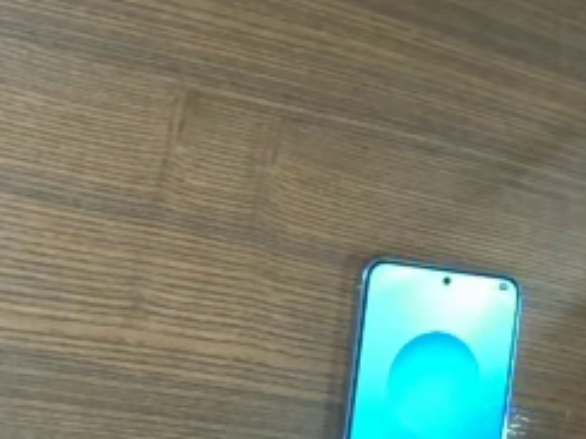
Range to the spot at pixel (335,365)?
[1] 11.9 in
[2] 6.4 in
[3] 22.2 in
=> 1
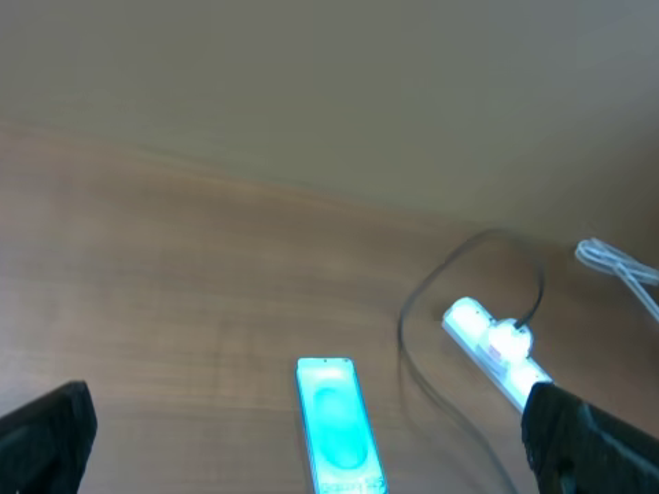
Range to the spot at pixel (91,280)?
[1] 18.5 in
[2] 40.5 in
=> 1
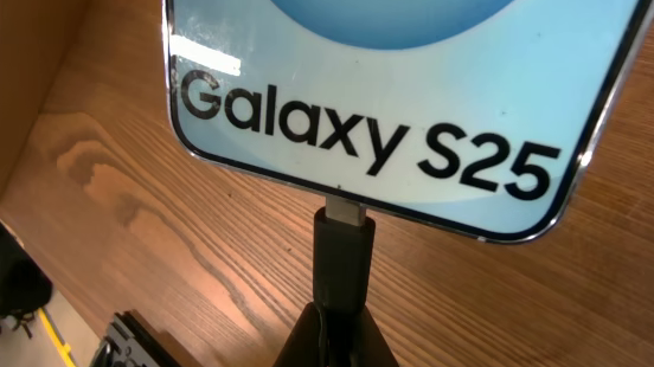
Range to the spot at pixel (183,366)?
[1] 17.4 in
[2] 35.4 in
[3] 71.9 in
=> 1
